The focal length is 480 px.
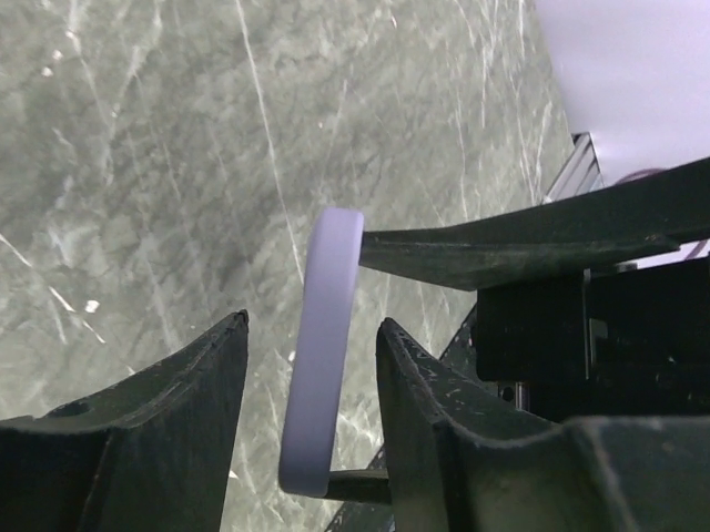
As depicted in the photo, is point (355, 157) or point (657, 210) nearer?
point (657, 210)

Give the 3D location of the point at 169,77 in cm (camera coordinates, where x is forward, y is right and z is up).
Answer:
(27.6, -10.9, 11.1)

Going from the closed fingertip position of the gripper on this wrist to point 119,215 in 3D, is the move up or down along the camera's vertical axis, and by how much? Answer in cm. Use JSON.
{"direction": "up", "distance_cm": 4.6}

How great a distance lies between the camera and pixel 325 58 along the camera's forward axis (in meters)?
0.358

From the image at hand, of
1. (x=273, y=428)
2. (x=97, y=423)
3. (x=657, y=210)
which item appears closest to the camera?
(x=97, y=423)

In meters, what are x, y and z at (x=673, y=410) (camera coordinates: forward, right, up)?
(0.138, 0.090, -0.041)

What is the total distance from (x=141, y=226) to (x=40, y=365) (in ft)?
0.292

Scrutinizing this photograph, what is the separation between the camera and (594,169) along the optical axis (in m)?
0.717

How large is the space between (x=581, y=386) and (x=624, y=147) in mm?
638

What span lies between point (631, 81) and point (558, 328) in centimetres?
58.1

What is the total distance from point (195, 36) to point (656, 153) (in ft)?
2.076

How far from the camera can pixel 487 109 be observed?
0.516 m

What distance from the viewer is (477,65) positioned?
0.500 metres

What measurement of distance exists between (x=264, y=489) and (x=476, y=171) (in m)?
0.362

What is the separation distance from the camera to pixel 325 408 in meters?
0.111

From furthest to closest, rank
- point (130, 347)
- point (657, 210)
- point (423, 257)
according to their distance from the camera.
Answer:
point (130, 347) → point (423, 257) → point (657, 210)

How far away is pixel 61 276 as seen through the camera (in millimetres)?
240

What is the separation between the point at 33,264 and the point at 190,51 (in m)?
0.152

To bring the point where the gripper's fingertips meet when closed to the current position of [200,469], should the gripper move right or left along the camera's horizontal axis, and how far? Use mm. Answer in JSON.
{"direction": "left", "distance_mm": 17}

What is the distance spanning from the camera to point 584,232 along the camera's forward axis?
14.7 centimetres

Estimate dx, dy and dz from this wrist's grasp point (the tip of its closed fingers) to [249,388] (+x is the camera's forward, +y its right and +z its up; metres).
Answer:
(0.173, -0.059, -0.065)

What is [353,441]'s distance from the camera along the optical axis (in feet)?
1.288

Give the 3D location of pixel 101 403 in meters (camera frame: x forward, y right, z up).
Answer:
(0.077, -0.042, -0.023)

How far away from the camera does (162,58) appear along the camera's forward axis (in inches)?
10.71

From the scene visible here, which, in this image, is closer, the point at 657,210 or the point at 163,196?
the point at 657,210

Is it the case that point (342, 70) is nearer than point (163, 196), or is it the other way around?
point (163, 196)

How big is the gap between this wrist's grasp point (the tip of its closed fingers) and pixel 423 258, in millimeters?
47
